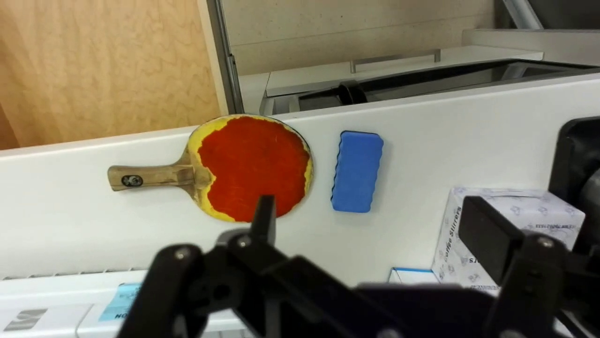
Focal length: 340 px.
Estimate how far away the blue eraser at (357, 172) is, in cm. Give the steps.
True span ≈ 5.5 cm
Endpoints: (336, 169), (377, 175)
Apparent span = √((377 − 336)² + (175 − 169)²) = 41 px
Distance from the camera = focal length × true span ÷ apparent span = 340 × 5.5 ÷ 41 = 45.6 cm
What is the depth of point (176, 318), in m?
0.083
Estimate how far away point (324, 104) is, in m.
0.687
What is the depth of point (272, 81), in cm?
90.9
